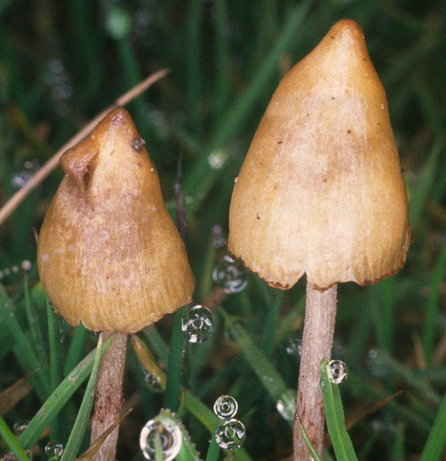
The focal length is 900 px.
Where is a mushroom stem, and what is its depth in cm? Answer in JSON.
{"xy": [311, 368], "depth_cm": 6.2}
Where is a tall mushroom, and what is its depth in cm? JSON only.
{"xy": [320, 197], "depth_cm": 5.5}
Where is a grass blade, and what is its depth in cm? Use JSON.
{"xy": [53, 362], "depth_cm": 6.4}
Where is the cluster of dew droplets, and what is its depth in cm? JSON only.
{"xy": [228, 424], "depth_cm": 6.3}
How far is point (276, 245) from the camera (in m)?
0.06
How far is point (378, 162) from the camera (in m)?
0.06
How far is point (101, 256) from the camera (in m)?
0.06
